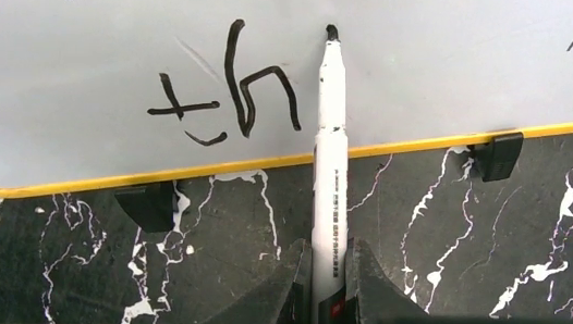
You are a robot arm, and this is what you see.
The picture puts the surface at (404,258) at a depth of 23 centimeters.
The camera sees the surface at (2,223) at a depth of 24 centimeters.
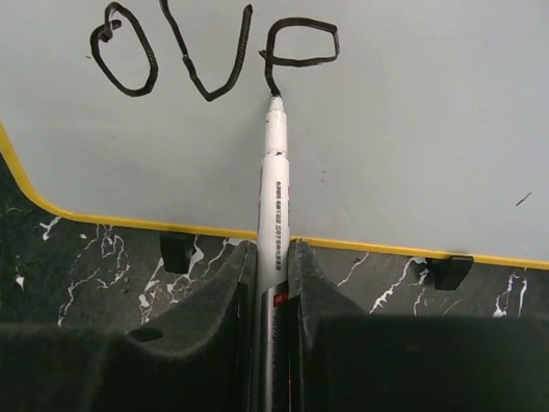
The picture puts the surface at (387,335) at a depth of 3 centimeters.
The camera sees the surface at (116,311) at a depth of 27 centimeters.
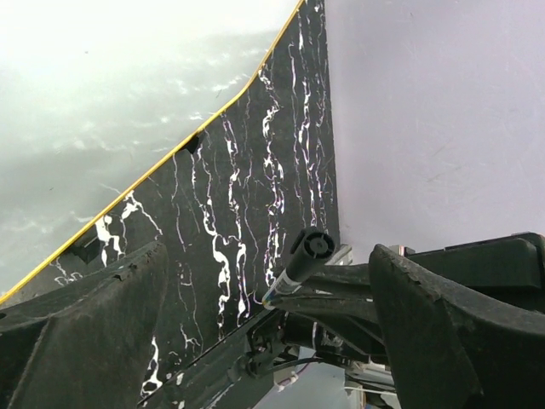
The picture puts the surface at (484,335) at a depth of 7 centimeters.
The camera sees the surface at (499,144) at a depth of 62 centimeters.
